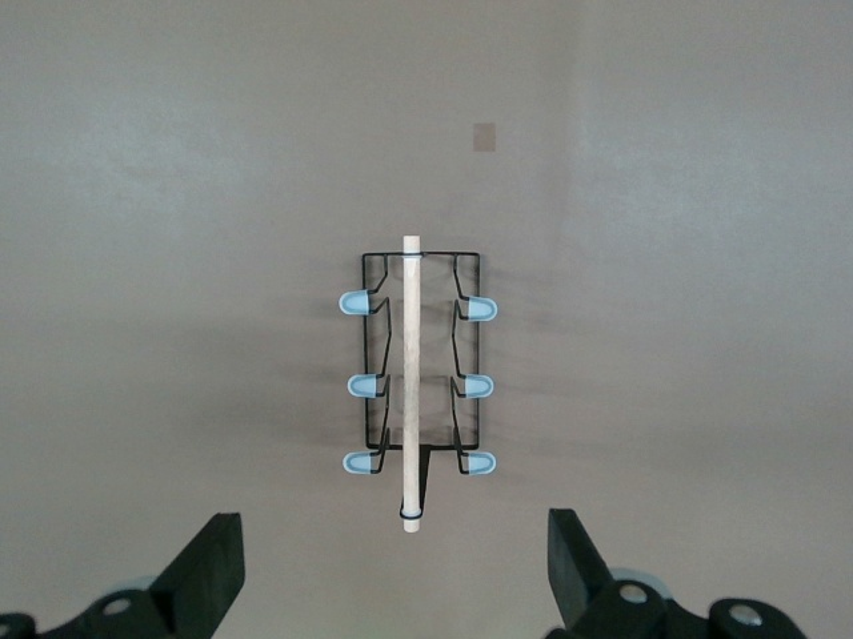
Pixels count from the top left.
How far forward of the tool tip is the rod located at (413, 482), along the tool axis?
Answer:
around 263 millimetres
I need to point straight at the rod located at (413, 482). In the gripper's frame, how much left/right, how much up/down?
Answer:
left by 4 millimetres, down by 94 millimetres
